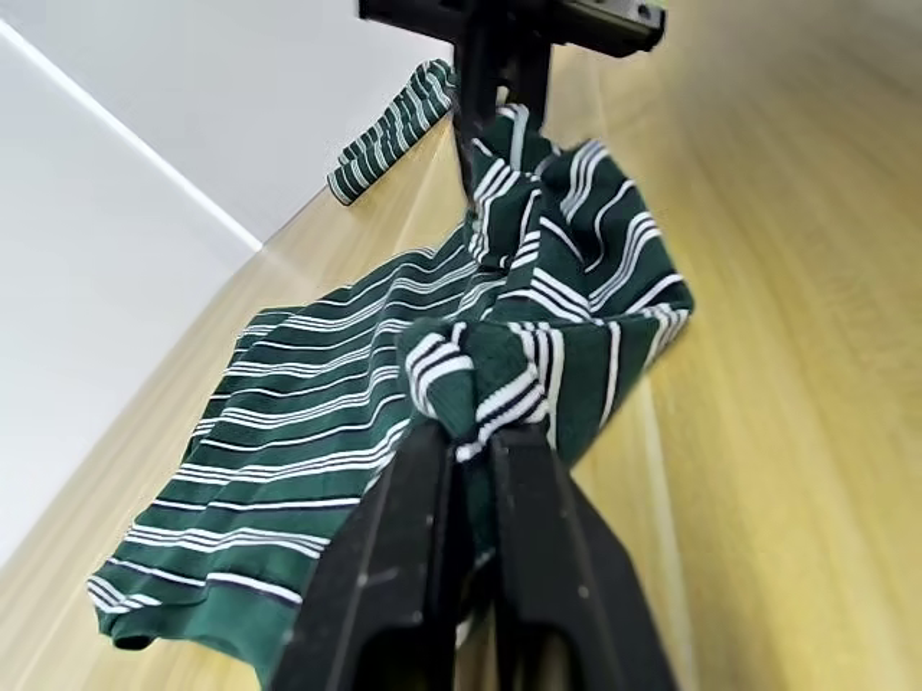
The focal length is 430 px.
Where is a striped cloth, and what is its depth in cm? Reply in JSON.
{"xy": [552, 295], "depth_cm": 13.9}
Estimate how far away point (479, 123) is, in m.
0.196
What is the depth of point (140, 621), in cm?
17.4
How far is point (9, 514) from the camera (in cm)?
52.1
